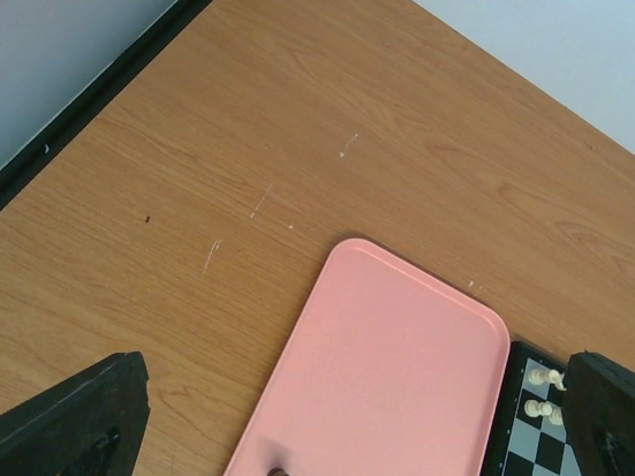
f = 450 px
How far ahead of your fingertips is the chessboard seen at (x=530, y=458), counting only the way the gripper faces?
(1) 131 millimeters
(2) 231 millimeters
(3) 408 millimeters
2
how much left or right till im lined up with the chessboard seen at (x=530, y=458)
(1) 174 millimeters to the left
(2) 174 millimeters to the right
2
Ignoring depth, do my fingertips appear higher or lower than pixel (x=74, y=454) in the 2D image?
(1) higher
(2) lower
1
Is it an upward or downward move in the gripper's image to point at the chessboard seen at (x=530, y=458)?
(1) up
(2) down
2
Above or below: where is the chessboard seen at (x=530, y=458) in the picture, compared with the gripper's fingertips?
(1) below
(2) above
1
